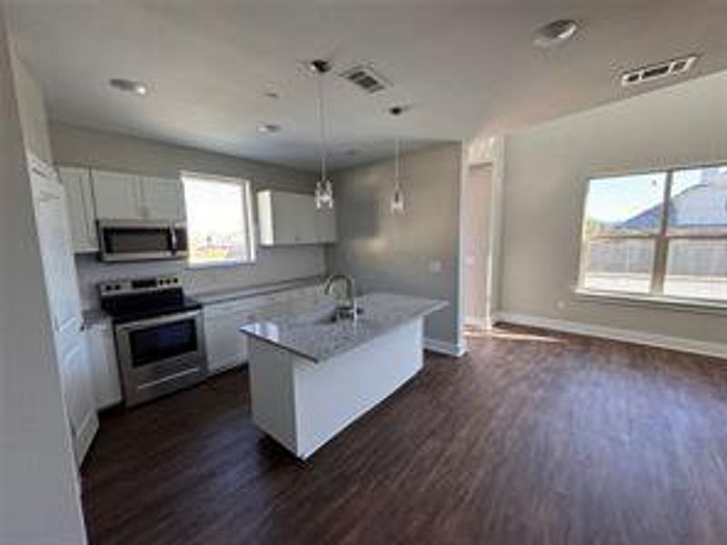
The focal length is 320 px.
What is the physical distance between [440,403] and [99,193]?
372cm

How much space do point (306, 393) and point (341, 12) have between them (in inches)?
90.0

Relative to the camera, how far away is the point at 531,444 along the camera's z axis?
8.04ft

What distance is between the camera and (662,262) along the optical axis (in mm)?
4301

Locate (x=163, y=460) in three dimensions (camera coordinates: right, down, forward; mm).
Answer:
(-1453, 1367, 2334)

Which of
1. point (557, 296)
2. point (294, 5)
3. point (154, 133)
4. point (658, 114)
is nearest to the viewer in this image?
point (294, 5)

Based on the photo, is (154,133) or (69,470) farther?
(154,133)

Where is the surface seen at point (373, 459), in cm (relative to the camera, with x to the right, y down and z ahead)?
(8, 135, 232)

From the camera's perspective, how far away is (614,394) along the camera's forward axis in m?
3.12

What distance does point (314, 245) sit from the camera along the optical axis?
550 centimetres

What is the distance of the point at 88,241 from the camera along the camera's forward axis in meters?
2.92

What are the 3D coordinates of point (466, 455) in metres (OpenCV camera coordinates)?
(0.75, 1.34, 2.35)

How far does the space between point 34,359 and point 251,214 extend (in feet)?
11.6

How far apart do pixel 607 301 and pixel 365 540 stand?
4.70m

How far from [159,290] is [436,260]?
10.6ft

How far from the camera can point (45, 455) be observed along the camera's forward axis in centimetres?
123

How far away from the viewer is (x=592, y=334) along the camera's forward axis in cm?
482

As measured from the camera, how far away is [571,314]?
5012 millimetres

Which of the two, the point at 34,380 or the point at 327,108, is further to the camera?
the point at 327,108

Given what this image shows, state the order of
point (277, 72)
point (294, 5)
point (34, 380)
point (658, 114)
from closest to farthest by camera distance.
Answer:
point (34, 380) → point (294, 5) → point (277, 72) → point (658, 114)

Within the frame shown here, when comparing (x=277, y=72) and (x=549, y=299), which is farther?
(x=549, y=299)

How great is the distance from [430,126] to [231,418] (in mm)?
3346

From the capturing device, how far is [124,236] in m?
3.13
